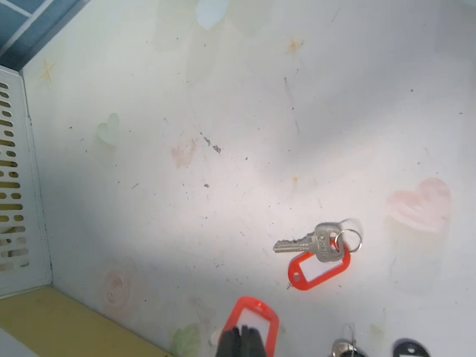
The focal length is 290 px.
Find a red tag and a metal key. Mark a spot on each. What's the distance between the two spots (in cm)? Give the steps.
Red tag: at (250, 314), depth ≈ 23.7 cm
Metal key: at (316, 243), depth ≈ 21.9 cm
Offset across the image ≈ 7.6 cm
Depth offset = 23.7 − 21.9 = 1.8 cm
Total distance = √(offset across the image² + depth offset²) = √(7.6² + 1.8²) = 7.8 cm
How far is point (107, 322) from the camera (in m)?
0.29
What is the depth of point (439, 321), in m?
0.19
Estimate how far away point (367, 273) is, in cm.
20.6
